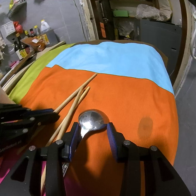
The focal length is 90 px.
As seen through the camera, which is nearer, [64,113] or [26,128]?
[26,128]

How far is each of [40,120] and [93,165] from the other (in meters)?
0.096

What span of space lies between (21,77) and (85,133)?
478 mm

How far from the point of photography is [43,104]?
166 mm

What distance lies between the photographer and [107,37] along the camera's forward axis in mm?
1142

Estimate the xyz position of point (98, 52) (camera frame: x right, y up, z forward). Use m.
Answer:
(0.004, 0.133, 0.248)

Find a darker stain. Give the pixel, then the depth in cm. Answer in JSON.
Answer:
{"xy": [144, 125], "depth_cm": 11.0}

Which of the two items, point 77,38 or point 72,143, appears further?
point 77,38

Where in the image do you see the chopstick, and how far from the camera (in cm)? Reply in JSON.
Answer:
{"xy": [76, 91], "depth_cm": 16.9}

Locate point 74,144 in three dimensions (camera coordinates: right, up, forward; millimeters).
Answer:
(-23, -46, 80)

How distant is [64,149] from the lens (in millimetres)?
70

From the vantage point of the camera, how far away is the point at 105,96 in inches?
6.04

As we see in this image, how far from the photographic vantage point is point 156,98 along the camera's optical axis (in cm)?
12.8

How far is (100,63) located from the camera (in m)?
0.214

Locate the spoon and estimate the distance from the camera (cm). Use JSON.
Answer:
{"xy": [92, 120], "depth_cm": 12.0}

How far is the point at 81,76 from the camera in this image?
0.654 ft

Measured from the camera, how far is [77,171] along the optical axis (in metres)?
0.084

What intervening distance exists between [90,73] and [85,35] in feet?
1.727

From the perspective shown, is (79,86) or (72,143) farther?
(79,86)

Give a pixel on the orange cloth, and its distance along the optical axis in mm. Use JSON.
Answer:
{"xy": [123, 96], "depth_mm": 145}

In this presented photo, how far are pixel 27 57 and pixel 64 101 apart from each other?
0.453 m
